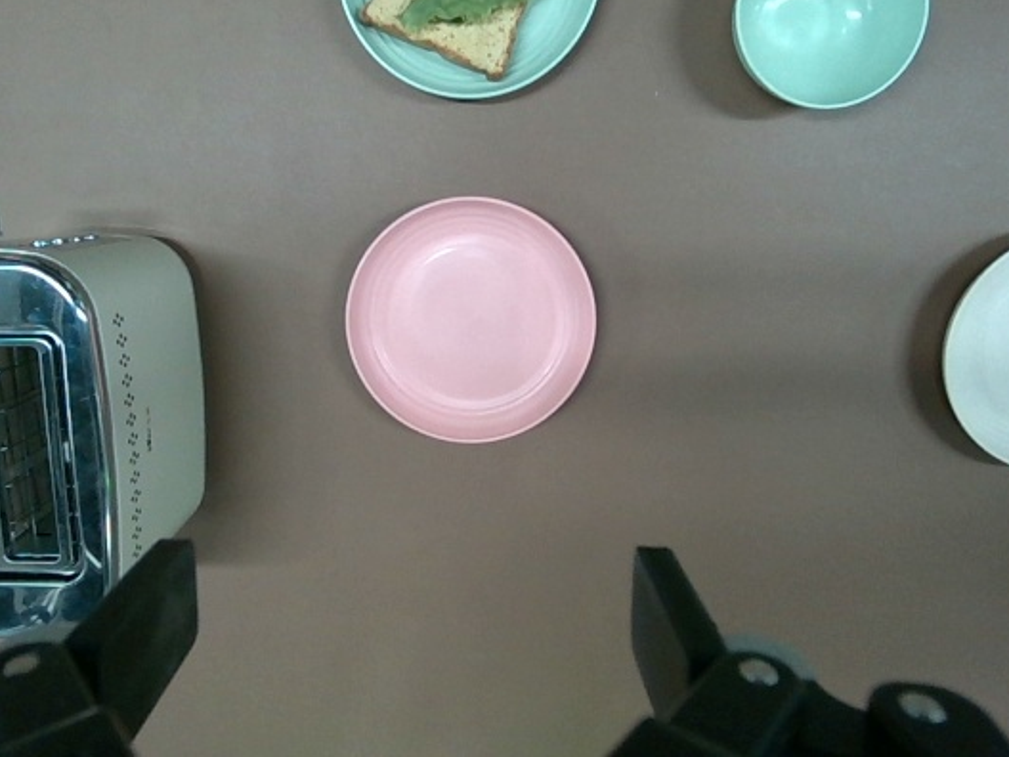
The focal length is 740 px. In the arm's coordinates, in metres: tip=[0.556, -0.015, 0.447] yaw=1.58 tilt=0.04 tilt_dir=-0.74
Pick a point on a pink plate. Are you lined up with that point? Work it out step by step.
Pink plate: pixel (471, 308)
Spot straight below the gripper: (465, 319)
Error right in the picture ≈ 0.004 m
Error up in the picture ≈ 0.009 m
Picture right, in the arm's axes = (cos(yaw), sin(yaw)) = (cos(1.58), sin(1.58)) = (-0.009, 1.000)
Picture up, in the arm's axes = (-sin(yaw), cos(yaw)) = (-1.000, -0.009)
Move = error right × picture right + error up × picture up = 0.004 × (-0.009, 1.000) + 0.009 × (-1.000, -0.009) = (-0.009, 0.004) m
New position = tip + move = (0.556, -0.015) + (-0.009, 0.004) = (0.547, -0.011) m
Distance to move = √((-0.009)² + 0.004²) = 0.010 m
Lined up (within 0.02 m)? 0.010 < 0.02, so yes
